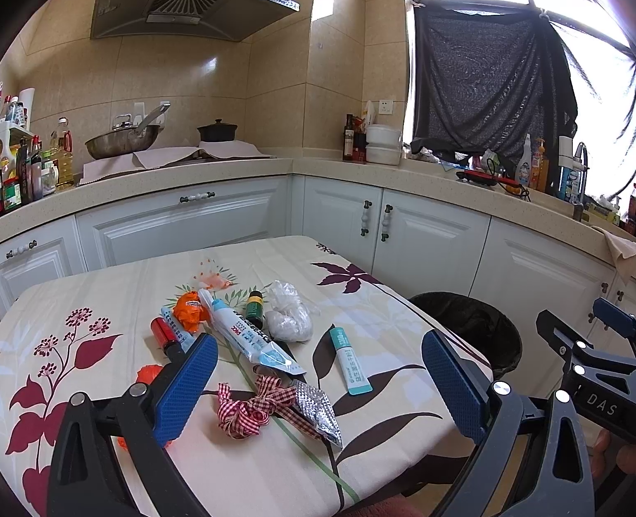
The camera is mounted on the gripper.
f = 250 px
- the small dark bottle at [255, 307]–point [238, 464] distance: 193 mm
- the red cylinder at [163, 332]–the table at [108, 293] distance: 213 mm
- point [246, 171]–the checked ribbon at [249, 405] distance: 777 mm
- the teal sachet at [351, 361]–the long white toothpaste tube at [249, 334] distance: 112 mm
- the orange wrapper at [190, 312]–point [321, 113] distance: 1100 mm
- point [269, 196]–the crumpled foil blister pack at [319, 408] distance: 852 mm
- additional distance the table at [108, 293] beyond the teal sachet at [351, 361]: 81 mm
